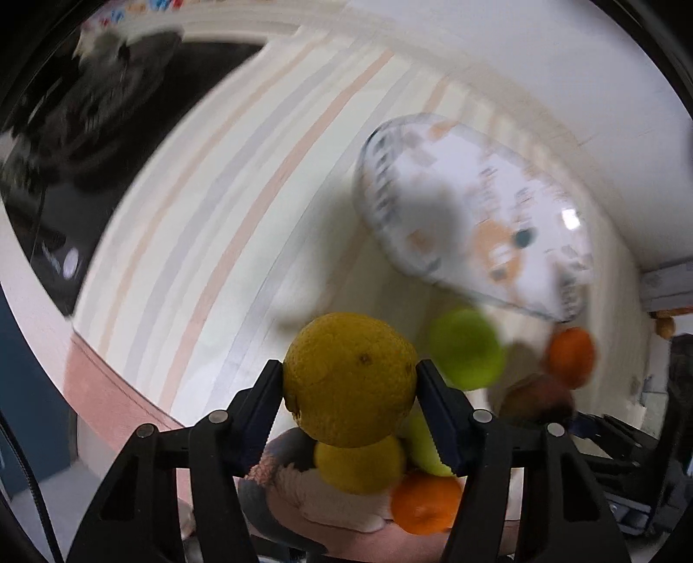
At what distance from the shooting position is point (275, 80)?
0.225 metres

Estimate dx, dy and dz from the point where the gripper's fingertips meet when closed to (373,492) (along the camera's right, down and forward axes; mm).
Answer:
(16, 97, 10)

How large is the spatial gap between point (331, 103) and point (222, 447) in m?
0.298

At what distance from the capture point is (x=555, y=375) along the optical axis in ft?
0.646

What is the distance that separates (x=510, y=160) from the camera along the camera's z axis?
22.6cm

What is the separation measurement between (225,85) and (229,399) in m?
0.336

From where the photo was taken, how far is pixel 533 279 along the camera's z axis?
222mm

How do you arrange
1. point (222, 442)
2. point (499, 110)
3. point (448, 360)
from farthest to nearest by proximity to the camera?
point (499, 110), point (448, 360), point (222, 442)

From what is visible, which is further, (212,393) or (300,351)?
(212,393)

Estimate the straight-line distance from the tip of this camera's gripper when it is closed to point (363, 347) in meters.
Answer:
0.036

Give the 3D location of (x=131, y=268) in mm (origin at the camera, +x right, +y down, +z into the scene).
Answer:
(-202, -24, 186)

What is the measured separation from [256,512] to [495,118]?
0.519 metres

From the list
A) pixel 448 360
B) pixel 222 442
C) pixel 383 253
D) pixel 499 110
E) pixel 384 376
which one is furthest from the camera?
pixel 499 110

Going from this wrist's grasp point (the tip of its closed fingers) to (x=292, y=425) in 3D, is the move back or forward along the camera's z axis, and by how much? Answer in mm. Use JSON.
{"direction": "forward", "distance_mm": 61}

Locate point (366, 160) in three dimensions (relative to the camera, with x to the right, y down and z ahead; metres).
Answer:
(0.015, -0.113, 0.204)

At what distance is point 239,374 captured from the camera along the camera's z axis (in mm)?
191

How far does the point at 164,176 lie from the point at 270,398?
24.4 cm

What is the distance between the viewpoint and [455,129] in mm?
221

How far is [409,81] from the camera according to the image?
247mm

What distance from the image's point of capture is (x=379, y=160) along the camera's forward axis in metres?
0.212

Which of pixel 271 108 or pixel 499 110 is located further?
pixel 499 110

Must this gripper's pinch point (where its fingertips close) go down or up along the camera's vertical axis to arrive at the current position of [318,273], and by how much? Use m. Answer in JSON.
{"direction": "up", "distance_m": 0.051}

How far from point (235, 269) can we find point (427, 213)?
0.168 meters

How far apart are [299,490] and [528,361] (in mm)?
249

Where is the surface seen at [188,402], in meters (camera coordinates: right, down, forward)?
(-0.135, 0.091, 0.182)

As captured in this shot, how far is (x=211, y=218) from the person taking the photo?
0.661ft
